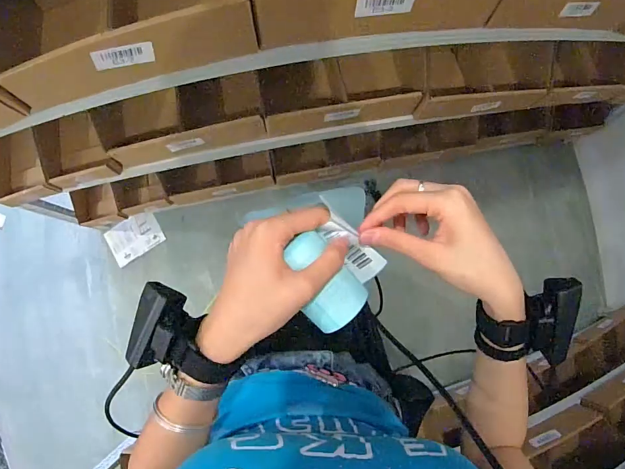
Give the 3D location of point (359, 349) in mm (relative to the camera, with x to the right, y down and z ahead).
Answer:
(63, 154, 524)

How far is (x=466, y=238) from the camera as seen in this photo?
28.1 cm

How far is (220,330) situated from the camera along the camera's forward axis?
0.940ft

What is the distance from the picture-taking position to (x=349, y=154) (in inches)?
49.46

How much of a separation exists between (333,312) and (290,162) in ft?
3.12

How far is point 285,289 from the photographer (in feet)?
0.94

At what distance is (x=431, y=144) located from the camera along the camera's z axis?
131.6 cm

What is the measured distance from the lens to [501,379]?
12.45 inches

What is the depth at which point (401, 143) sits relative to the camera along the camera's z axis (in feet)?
4.13

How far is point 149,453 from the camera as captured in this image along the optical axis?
0.30 meters

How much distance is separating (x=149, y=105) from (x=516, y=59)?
2.806 ft

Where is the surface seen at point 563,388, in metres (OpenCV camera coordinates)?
(0.993, 0.622, 1.287)

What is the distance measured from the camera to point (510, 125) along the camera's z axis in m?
1.33

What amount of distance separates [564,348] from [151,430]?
1.190 feet

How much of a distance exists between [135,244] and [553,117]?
5.521 ft

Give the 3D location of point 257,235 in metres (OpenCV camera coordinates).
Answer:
(-0.039, 0.001, 0.289)
